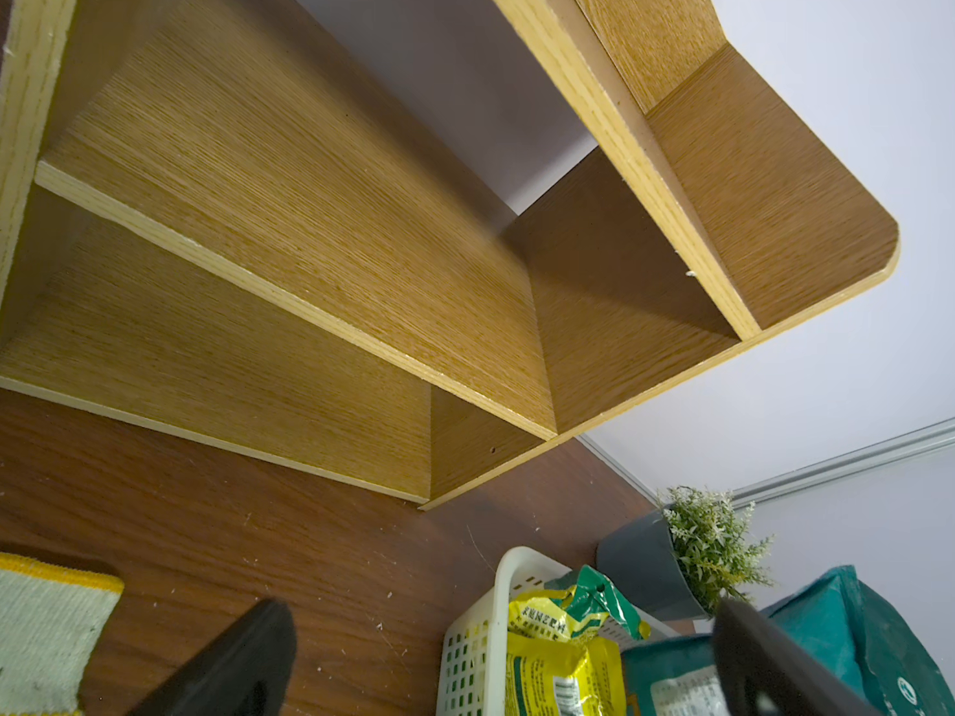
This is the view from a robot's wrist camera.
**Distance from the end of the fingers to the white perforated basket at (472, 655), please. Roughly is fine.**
around 27 centimetres

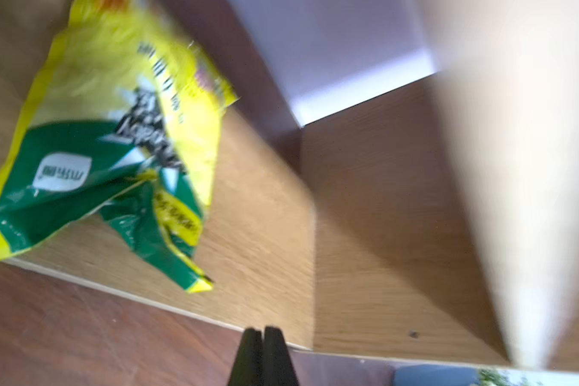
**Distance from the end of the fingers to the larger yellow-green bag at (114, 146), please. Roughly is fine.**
around 8 centimetres

